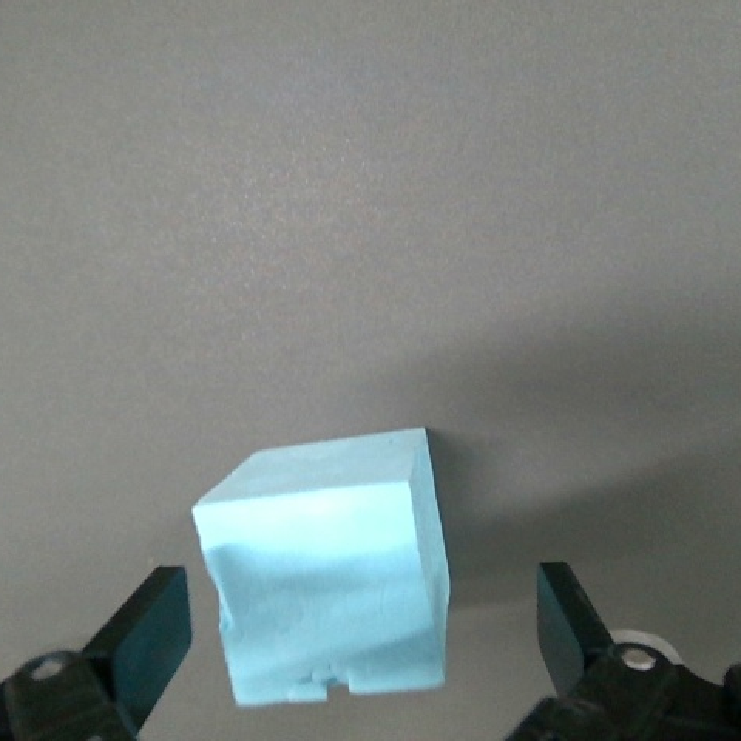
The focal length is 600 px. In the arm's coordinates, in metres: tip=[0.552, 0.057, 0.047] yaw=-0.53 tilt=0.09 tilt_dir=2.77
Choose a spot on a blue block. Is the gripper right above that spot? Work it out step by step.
Blue block: pixel (329, 578)
Where the gripper would land: (365, 603)
Error right in the picture ≈ -0.006 m
Error up in the picture ≈ 0.014 m
Picture right, in the arm's axes = (cos(yaw), sin(yaw)) = (cos(-0.53), sin(-0.53)) = (0.863, -0.506)
Picture up, in the arm's axes = (-sin(yaw), cos(yaw)) = (0.506, 0.863)
Move = error right · picture right + error up · picture up = -0.006 · (0.863, -0.506) + 0.014 · (0.506, 0.863) = (0.002, 0.015) m
Goal = tip + move = (0.552, 0.057) + (0.002, 0.015) = (0.554, 0.072) m
Distance to move = √(0.002² + 0.015²) = 0.015 m
Lined up (within 0.02 m)? 0.015 < 0.02, so yes
